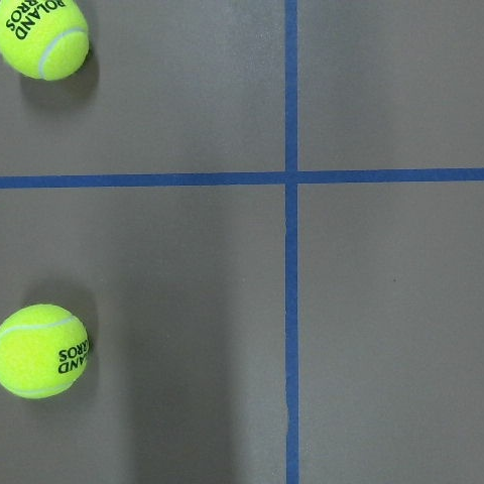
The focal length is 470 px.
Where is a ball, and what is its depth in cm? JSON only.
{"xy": [40, 343], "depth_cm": 32.6}
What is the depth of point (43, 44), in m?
0.34
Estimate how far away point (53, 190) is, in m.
0.39
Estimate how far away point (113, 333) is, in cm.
38.5
